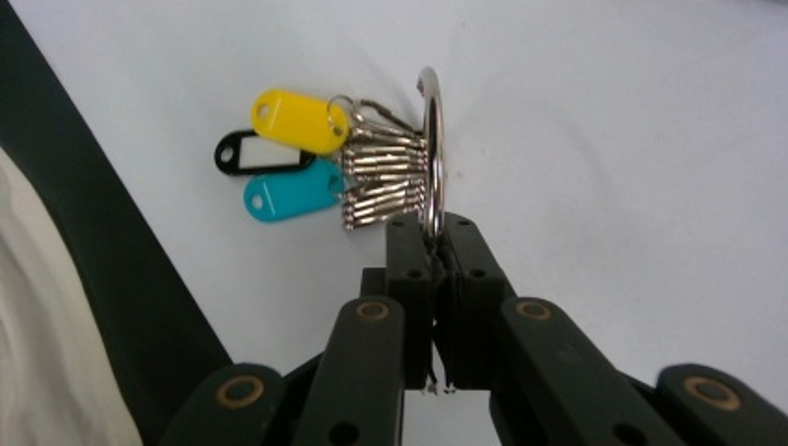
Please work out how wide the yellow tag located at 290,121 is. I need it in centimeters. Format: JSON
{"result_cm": 2.1}

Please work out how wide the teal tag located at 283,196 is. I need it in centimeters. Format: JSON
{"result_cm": 1.9}

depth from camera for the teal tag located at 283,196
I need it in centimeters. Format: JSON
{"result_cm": 18.0}

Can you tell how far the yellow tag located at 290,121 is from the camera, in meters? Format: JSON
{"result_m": 0.171}

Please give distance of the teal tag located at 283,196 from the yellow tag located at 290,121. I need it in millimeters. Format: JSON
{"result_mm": 33}

